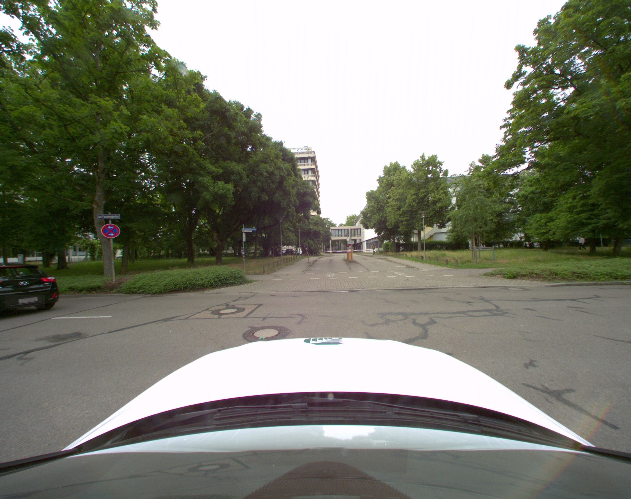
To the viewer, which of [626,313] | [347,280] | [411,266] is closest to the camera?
[626,313]

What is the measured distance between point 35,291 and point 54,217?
1243 centimetres

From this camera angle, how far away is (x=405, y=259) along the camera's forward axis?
23689 millimetres

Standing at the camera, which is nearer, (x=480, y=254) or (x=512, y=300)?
(x=512, y=300)

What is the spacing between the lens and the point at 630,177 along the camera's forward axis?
1439 centimetres

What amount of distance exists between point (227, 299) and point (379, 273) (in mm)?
8646

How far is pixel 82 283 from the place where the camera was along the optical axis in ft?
33.8

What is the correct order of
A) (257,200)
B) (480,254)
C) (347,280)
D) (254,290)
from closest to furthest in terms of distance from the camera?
(254,290) < (347,280) < (257,200) < (480,254)

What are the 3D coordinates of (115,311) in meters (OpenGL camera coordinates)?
(-5.75, -1.76, -6.64)

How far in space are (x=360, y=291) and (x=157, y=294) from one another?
8.18 m

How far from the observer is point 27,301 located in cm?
618

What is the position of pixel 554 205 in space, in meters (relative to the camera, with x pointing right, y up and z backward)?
(20.32, 3.61, -20.42)

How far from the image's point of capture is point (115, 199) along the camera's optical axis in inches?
569

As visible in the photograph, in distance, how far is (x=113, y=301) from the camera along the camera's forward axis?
27.6 ft

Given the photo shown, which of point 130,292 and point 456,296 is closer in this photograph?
point 456,296

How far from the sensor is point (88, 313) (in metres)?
6.46

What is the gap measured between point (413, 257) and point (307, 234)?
83.8 ft

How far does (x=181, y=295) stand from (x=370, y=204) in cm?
2929

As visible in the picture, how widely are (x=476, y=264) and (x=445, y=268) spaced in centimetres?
297

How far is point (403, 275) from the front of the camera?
1265cm

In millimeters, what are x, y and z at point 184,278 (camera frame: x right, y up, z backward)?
(-5718, -1248, -9995)

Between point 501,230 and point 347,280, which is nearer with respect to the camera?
point 347,280

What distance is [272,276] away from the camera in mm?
13838
